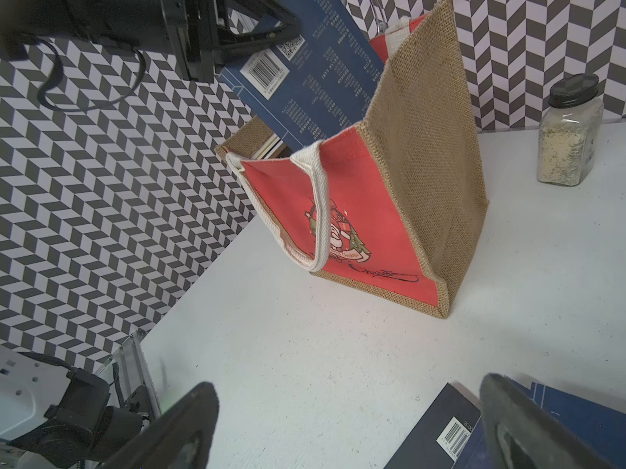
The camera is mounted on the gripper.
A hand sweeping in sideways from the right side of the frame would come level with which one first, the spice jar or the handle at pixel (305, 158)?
the spice jar
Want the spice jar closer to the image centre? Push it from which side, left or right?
right
